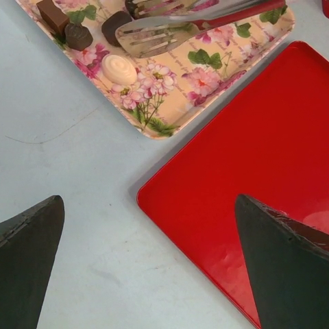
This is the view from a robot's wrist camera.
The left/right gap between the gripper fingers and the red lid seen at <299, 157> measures 5.9 in right.
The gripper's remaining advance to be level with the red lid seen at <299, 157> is 4.4 in.
